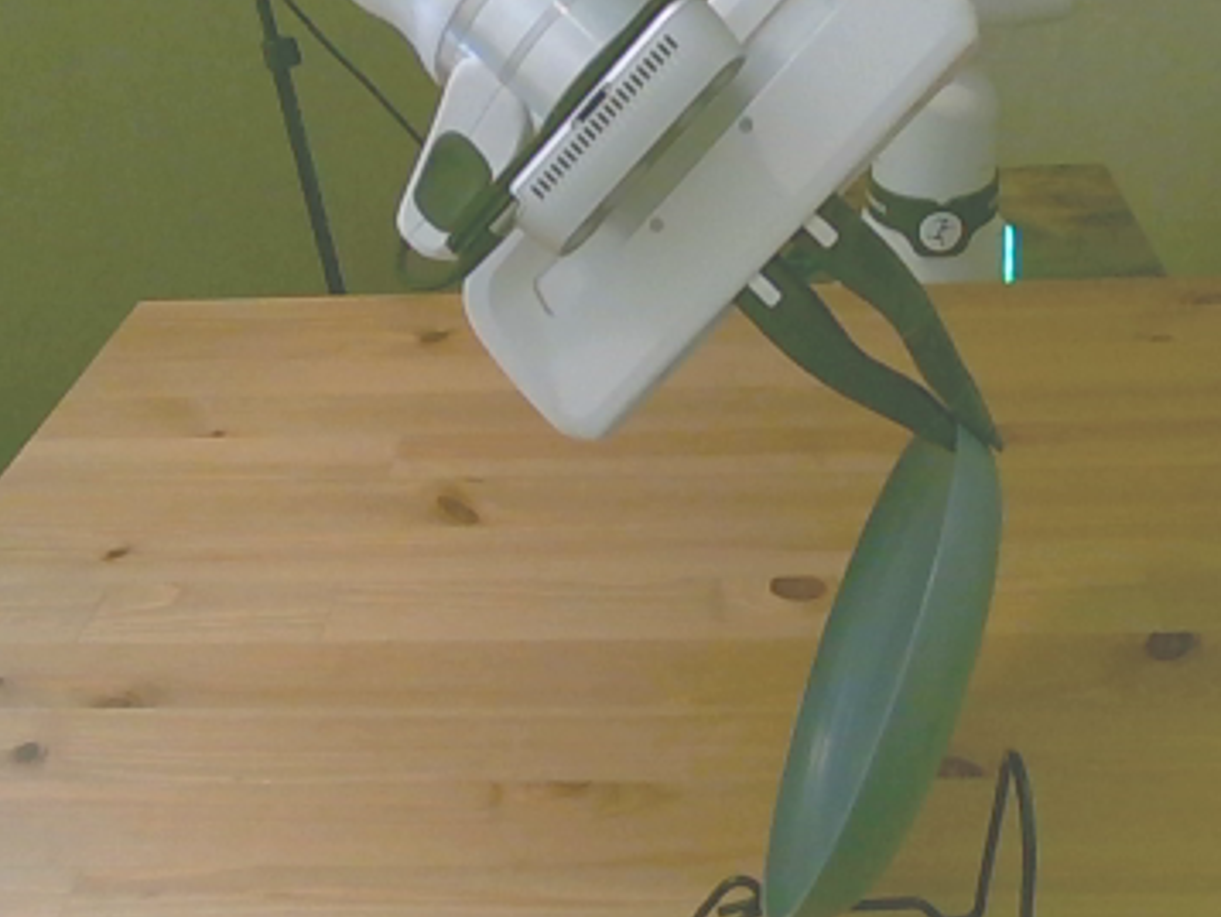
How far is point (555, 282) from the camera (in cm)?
46.3
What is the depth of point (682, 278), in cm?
45.1
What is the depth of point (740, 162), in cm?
44.1
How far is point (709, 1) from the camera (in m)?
0.43
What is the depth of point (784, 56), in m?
0.43
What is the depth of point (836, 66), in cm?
42.9
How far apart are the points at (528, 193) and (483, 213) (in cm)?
1.8
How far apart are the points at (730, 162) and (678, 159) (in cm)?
1.8
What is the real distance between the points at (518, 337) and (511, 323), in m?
0.005
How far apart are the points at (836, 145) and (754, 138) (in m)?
0.03
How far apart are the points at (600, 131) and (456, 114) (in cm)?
4.8
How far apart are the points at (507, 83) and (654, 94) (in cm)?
4.8
